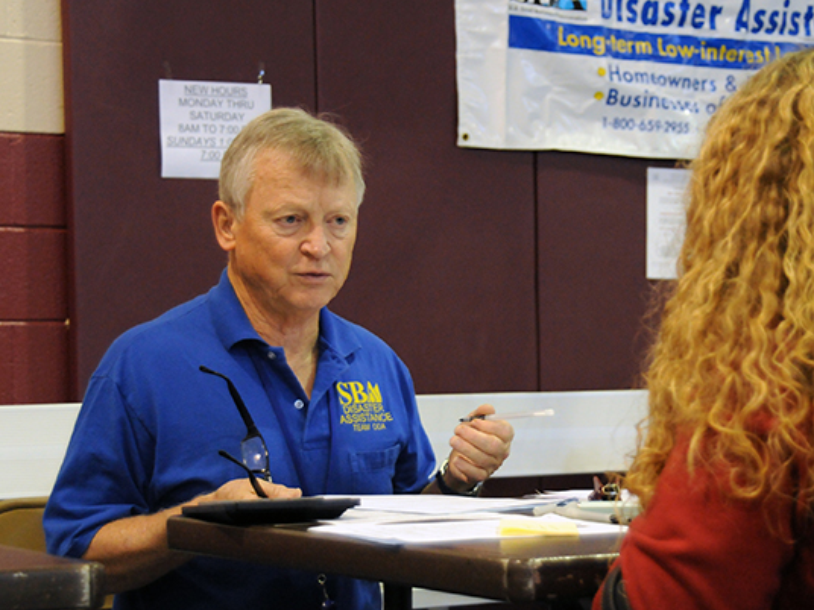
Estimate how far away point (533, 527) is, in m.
3.438
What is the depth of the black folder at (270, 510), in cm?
376.4
